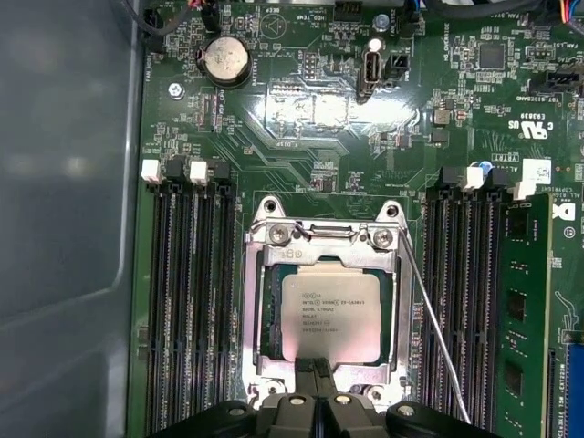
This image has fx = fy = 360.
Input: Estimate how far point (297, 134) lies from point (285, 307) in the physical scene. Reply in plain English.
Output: Close to 79 mm.
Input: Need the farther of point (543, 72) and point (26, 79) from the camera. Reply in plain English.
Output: That would be point (543, 72).
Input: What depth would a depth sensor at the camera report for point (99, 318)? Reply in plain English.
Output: Roughly 146 mm.
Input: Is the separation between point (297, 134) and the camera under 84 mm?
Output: no
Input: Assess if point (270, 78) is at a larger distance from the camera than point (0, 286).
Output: yes
